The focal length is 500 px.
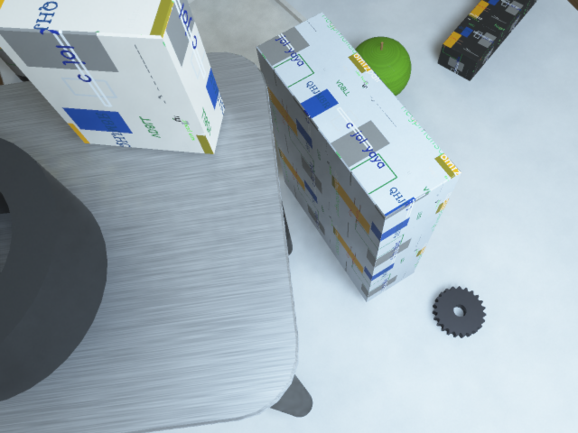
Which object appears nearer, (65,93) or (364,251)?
(65,93)

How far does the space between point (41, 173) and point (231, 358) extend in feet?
0.371

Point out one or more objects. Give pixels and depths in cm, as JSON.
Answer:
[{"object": "box", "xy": [353, 155], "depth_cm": 33.0}, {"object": "gear", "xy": [468, 308], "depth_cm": 49.2}]

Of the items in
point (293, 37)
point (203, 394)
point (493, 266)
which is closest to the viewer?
point (203, 394)

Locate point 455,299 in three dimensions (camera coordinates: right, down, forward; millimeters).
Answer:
(164, 82, 497)

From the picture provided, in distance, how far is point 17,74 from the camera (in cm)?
65.6

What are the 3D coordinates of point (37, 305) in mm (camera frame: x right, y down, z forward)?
(-96, 34, 192)

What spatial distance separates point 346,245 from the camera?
0.457m

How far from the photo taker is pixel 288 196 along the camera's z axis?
22.45 inches

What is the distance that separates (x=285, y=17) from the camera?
2.201 ft

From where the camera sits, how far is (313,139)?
0.365 m

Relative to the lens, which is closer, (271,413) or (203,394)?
(203,394)

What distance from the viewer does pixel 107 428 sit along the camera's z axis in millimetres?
215

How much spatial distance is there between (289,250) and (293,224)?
0.037m

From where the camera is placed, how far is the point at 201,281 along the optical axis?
23.7cm

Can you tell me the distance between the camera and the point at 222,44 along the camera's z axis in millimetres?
662

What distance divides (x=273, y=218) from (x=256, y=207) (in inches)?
0.43

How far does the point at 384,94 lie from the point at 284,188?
244 mm
